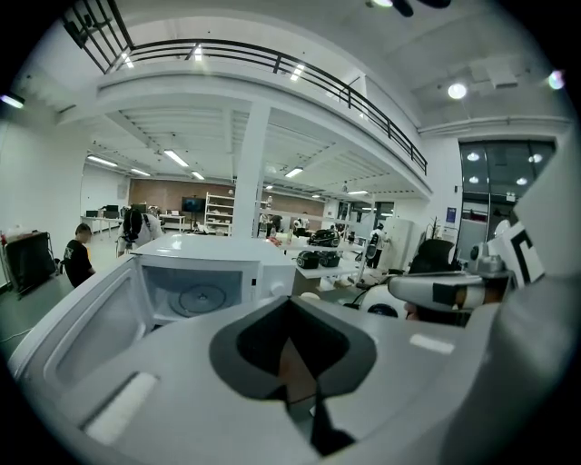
**How far is the spot at 368,177 from where the picture was taken? Report lengths in cm. Roughly is fine.**
Close to 353 centimetres.

**How far off is the spot at 410,241 from whoever took this picture? Report lengths in cm. Roughly is fine.**
I'd estimate 378 centimetres.

**Ranking the spot at 281,171 and the spot at 292,150 by distance from the camera, which comes out farther?**
The spot at 281,171 sits farther back.

